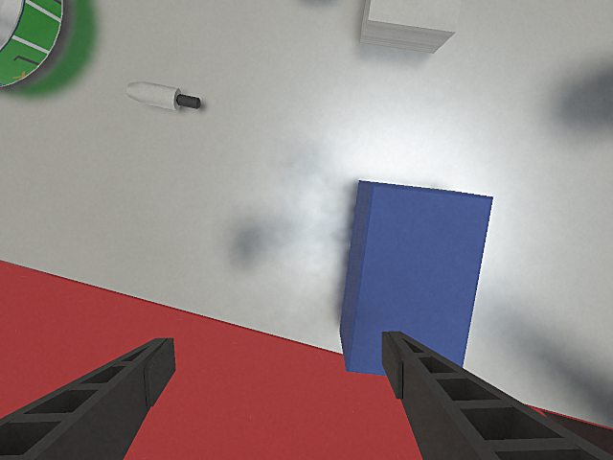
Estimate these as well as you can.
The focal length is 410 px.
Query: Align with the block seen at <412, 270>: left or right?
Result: right
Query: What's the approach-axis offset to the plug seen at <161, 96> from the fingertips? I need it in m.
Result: 0.063
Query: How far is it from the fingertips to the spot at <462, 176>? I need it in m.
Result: 0.131
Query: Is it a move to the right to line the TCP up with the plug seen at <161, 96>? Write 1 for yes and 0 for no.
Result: 0
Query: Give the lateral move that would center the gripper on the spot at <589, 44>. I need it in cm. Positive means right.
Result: 15.0
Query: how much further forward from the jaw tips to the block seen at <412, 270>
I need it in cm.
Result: 2.4
